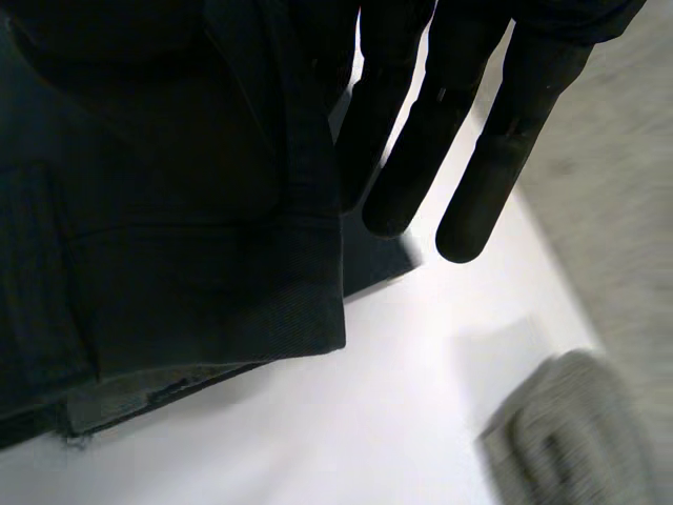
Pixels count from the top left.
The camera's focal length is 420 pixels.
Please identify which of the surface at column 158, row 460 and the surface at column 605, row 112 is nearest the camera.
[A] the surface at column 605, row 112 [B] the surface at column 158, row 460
B

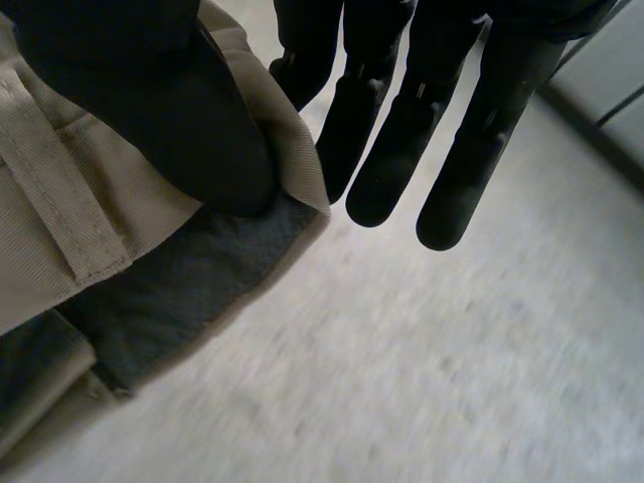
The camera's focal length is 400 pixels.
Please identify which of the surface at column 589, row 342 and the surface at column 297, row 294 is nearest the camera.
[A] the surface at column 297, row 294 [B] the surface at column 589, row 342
A

